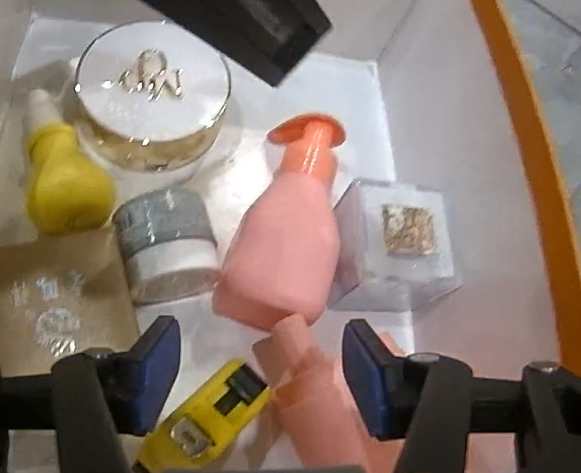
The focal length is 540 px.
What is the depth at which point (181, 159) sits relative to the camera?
0.843 ft

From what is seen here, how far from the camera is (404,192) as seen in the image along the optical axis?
238 millimetres

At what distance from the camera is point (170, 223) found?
0.210m

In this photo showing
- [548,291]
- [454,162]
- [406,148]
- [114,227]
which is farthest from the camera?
[406,148]

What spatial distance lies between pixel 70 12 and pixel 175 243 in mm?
160

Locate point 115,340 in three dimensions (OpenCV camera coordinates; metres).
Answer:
(-0.060, 0.037, 0.183)

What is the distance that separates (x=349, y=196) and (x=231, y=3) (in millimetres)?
153

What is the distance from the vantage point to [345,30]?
29.9 centimetres

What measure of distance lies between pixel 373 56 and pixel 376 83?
0.017 meters

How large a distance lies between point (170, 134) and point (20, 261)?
9.0cm

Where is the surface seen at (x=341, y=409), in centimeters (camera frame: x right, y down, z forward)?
(1.9, 6.2, 19.1)

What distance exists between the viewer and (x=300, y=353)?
0.202 m

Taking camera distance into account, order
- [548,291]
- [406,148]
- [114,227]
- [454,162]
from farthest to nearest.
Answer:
1. [406,148]
2. [454,162]
3. [114,227]
4. [548,291]

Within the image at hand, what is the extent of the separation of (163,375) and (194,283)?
11.5 centimetres

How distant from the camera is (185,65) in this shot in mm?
253

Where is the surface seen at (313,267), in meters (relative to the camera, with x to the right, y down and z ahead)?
(0.009, 0.012, 0.218)

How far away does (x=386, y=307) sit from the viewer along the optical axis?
0.841 ft

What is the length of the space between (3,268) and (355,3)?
0.219 m

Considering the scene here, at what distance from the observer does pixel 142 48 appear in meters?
0.249

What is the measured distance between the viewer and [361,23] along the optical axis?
11.56 inches

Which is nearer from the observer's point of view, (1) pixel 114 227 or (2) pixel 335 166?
(1) pixel 114 227

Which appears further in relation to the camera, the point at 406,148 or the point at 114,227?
the point at 406,148
